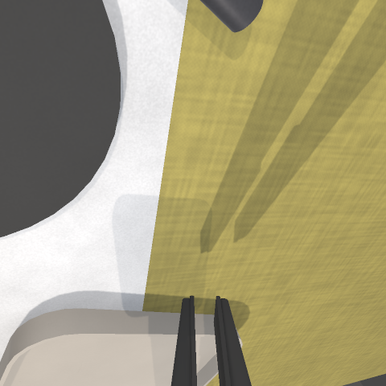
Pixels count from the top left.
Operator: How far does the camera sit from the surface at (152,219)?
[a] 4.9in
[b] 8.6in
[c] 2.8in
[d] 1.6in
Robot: [a]
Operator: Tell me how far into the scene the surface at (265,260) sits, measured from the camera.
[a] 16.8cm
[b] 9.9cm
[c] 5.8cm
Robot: [a]
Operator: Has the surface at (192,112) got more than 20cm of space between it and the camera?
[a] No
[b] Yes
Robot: [a]
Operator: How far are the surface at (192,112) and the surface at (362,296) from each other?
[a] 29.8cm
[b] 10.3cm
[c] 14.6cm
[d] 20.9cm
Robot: [d]
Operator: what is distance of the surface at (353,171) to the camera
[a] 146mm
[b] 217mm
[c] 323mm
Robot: [a]
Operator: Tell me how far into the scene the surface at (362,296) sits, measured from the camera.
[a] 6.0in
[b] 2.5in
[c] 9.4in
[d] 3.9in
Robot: [c]
